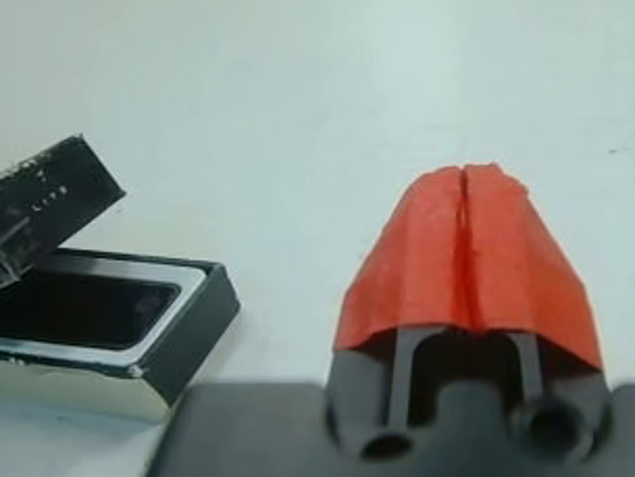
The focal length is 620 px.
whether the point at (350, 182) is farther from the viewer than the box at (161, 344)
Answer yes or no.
yes

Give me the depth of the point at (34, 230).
21.7 centimeters

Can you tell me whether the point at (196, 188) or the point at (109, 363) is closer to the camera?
the point at (109, 363)

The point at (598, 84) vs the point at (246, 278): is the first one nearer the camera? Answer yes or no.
no

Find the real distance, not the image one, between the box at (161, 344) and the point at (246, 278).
5.6 centimeters

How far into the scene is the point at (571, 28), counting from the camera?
38.3 centimeters

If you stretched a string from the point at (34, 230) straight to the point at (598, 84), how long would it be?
26.8 centimeters

